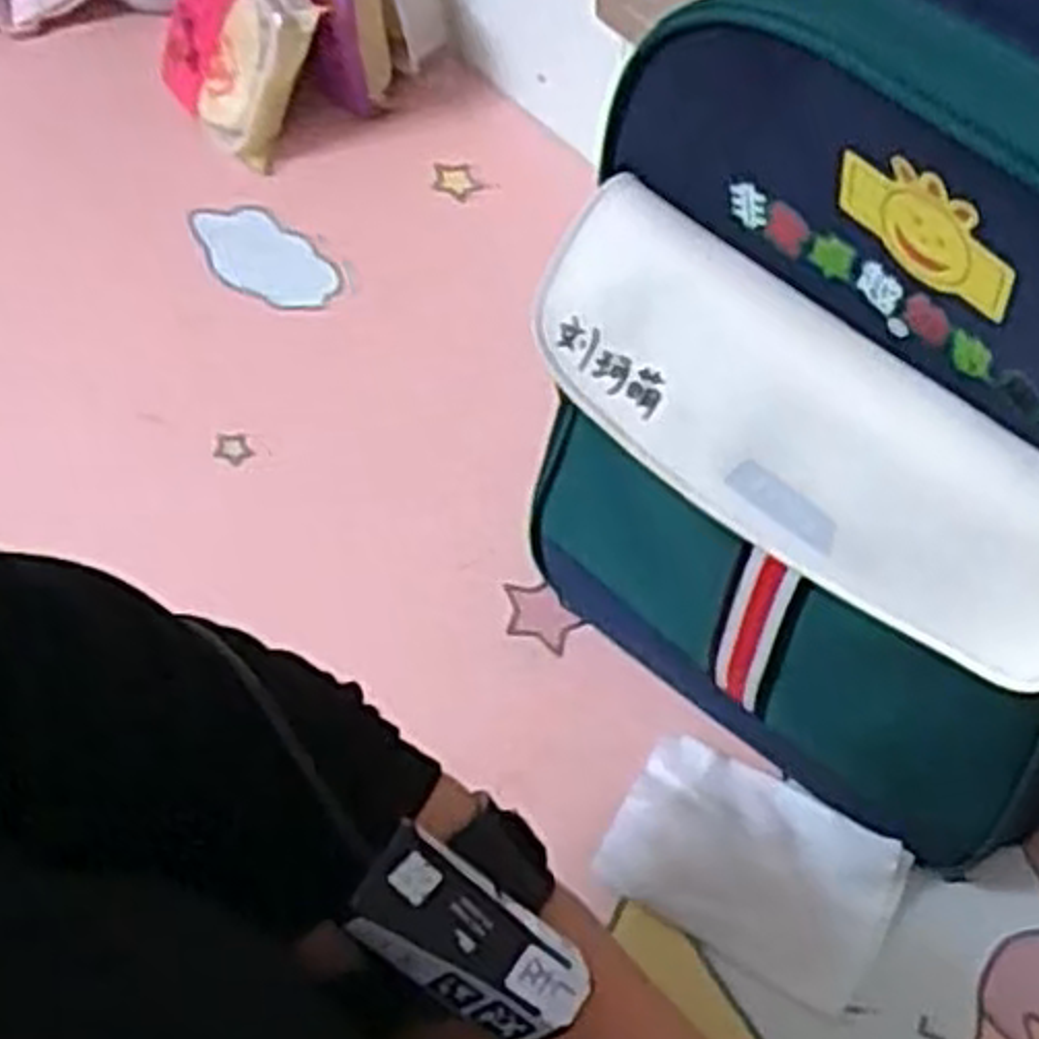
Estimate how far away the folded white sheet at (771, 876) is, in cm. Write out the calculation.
Opposite edges: (621, 802), (884, 944)
True span ~ 13.2 cm
Span in pixels = sqrt((884 - 621)**2 + (944 - 802)**2) = 299 px
Focal length ~ 1360 px
Distance = focal length * true span / span in pixels = 1360 * 13.2 / 299 = 60.0 cm
